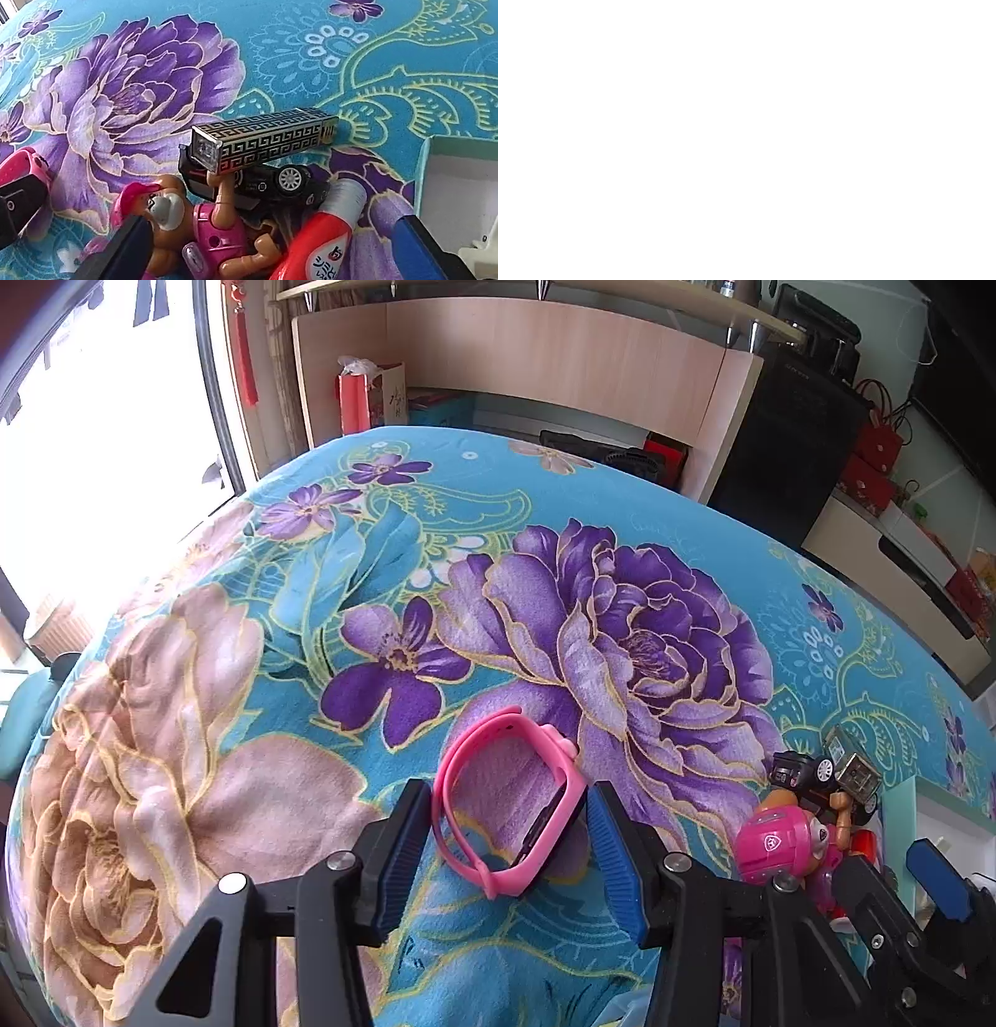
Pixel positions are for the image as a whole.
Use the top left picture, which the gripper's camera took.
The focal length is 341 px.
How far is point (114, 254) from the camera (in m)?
0.082
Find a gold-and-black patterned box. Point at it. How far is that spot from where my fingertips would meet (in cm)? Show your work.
Where the fingertips would meet: pixel (272, 220), depth ≈ 12.9 cm
Gold-and-black patterned box: pixel (266, 143), depth ≈ 15.0 cm
Forward = object depth - fingertip depth = 15.0 - 12.9 = 2.1 cm
Right of the fingertips ≈ -0.2 cm
Down from the fingertips ≈ -3.0 cm
Distance = √(forward² + right² + down²) = √(2.1² + (-0.2)² + (-3.0)²) = 3.7 cm
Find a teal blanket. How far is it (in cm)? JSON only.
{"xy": [283, 56], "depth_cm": 23.1}
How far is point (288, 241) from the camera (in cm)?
15.1
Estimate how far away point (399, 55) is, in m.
0.218
